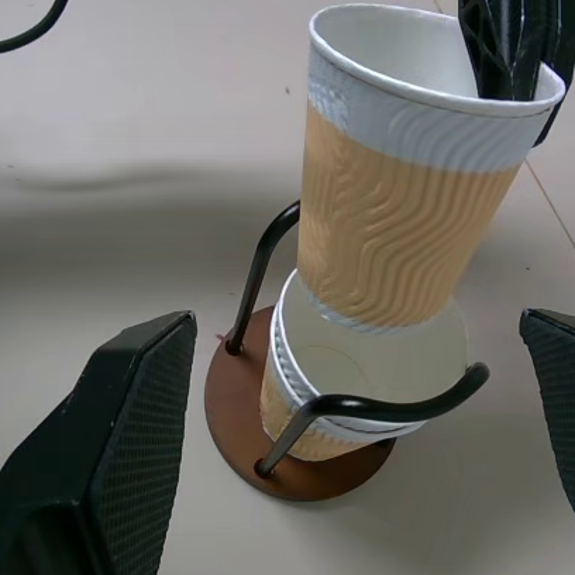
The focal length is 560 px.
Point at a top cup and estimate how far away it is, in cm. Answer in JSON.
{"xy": [412, 158], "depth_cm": 13.8}
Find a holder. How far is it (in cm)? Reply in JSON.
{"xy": [230, 410], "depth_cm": 28.5}
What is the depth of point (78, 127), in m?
0.357
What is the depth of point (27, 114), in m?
0.353
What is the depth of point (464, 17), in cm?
15.4
